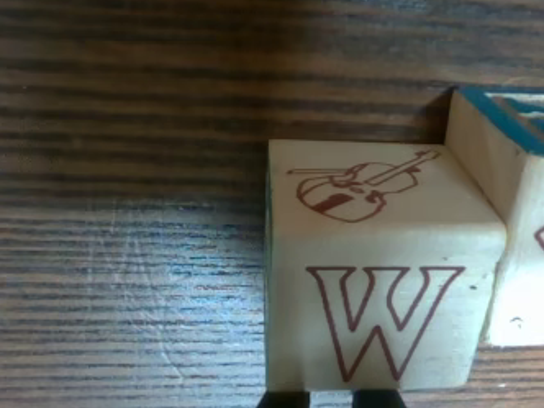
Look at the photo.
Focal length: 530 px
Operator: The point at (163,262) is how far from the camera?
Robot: 4.0 inches or so.
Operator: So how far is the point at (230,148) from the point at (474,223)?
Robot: Roughly 1.7 inches.
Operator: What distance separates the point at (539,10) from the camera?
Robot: Roughly 3.2 inches.
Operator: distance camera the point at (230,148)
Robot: That's 3.6 inches.
